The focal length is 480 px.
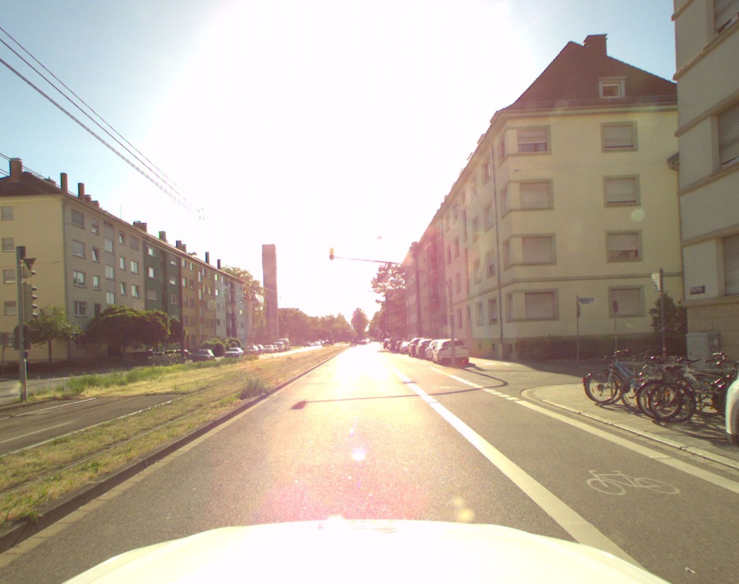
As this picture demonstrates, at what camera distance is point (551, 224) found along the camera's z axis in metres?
28.3

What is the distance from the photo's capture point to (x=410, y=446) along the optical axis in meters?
6.78

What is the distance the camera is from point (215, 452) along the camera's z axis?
652 centimetres

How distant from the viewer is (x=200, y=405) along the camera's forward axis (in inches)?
456

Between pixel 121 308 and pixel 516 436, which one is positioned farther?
pixel 121 308

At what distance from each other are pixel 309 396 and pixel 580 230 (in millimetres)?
21119

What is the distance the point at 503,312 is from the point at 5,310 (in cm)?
4230

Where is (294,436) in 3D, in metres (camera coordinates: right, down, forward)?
(-1.23, 2.32, 7.68)

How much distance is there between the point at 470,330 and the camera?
40019 mm

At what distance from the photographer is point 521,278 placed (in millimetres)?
27875

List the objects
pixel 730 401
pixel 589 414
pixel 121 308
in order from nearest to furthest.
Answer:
pixel 730 401 → pixel 589 414 → pixel 121 308

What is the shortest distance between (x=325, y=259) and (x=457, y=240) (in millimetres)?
20727

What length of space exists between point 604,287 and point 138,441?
2686 centimetres

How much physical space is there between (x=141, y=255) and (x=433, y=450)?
59.6 m

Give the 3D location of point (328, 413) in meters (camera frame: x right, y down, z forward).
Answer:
(-0.88, 2.56, 10.08)

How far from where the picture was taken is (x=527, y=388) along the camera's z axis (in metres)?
14.0

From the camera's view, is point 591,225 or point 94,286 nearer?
point 591,225

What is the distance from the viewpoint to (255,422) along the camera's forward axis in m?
9.12

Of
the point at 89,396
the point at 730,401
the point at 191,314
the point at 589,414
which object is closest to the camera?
the point at 730,401

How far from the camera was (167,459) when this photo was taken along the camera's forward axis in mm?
6184

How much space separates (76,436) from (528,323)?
24152 millimetres

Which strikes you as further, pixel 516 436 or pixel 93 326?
pixel 93 326

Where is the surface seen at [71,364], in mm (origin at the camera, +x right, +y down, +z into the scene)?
(-24294, 5868, 38047)
